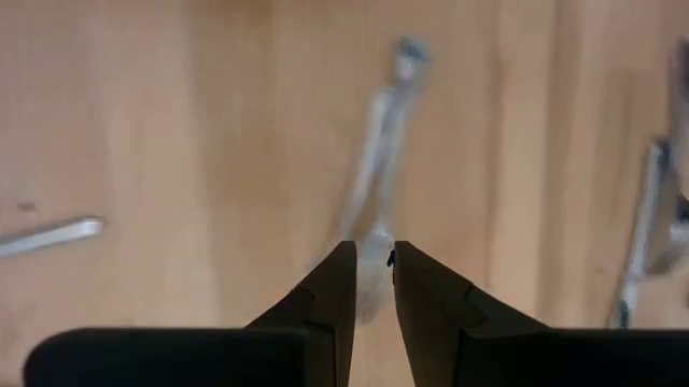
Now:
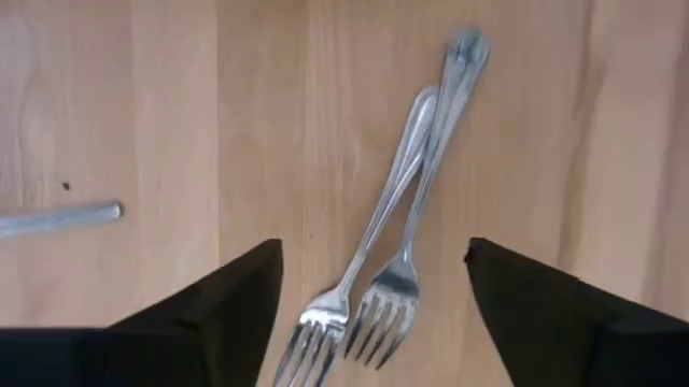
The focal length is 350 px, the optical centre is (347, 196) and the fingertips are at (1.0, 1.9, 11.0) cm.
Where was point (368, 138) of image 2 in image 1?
[338, 134]
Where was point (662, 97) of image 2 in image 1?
[543, 92]
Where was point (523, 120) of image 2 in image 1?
[456, 110]
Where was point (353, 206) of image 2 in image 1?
[331, 193]
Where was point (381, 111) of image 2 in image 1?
[347, 109]
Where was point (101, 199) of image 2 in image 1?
[73, 216]
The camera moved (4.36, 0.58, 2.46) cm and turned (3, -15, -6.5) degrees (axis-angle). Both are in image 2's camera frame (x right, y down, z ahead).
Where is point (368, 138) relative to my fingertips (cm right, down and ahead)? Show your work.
Match in image 1: (338, 134)
Lens distortion: small
Corrected for the turn = (338, 134) rotated by (-3, 15, 6.5) degrees = (437, 156)
Shift in x = 437 - 368 = 69 px
Pixels from centre = 437 - 347 = 90 px
Depth = (focal length × move right - pixels from centre × move ahead) / shift = (350 × 4.36 - 90 × 2.46) / 69 = (1526 - 221.4) / 69 = 1304.6 / 69 = 18.9 cm
Right of the camera = (x - centre x) × depth / focal length = (368 - 347) × 18.9 / 350 = 1.1 cm
Down from the camera = (y - centre y) × depth / focal length = (138 - 196) × 18.9 / 350 = -3.1 cm
From the fingertips = (right, down, depth) - fingertips = (1.1, -3.1, 18.9) - (1.0, 1.9, 11.0) = (0.1, -5.0, 7.9) cm
Would closing now pinch that exact spot? no
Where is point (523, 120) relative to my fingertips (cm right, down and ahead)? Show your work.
Match in image 1: (456, 110)
Lens distortion: small
Corrected for the turn = (456, 110) rotated by (-3, 15, 6.5) degrees = (576, 139)
Shift in x = 576 - 523 = 53 px
Pixels from centre = 576 - 347 = 229 px
Depth = (focal length × move right - pixels from centre × move ahead) / shift = (350 × 4.36 - 229 × 2.46) / 53 = (1526 - 563.34) / 53 = 962.66 / 53 = 18.2 cm
Right of the camera ≈ 9.3 cm
Down from the camera ≈ -4.0 cm
From the fingertips = (right, down, depth) - fingertips = (9.3, -4.0, 18.2) - (1.0, 1.9, 11.0) = (8.3, -5.9, 7.2) cm
Would closing now pinch that exact spot? no
